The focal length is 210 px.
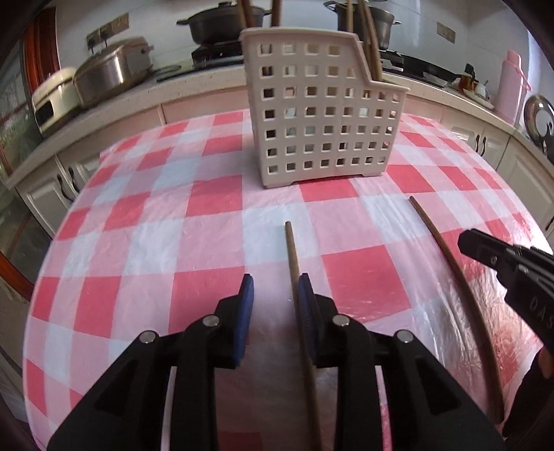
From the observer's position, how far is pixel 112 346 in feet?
0.351

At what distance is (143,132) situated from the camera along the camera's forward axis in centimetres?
37.6

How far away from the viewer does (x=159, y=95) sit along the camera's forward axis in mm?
315

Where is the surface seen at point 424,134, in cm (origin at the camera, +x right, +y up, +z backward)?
(30.1, 18.9, -32.7)

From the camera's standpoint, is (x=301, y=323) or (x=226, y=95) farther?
(x=226, y=95)

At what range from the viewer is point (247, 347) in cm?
11.6

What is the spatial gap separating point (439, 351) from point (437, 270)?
0.069 m

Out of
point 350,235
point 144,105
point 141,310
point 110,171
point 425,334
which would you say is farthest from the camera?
point 144,105

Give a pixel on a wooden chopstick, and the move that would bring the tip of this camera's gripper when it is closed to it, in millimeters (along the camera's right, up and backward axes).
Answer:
[293, 256], offset (13, 14, -26)

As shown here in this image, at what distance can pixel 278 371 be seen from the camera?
0.105 m

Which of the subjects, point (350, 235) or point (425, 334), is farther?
point (350, 235)

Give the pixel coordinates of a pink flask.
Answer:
[512, 86]

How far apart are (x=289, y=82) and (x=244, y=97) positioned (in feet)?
0.955

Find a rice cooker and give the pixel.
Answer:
(110,72)

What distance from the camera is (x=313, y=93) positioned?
14.4 cm

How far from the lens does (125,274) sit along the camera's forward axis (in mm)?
149

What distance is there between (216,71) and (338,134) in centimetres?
29.7

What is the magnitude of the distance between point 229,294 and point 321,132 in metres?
0.151

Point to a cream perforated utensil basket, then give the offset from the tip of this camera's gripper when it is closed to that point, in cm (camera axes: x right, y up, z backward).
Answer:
(321, 111), offset (3.8, 13.1, -2.5)

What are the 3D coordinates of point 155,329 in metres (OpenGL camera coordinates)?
(-0.085, -0.071, -0.121)

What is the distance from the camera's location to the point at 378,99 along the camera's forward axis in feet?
0.490
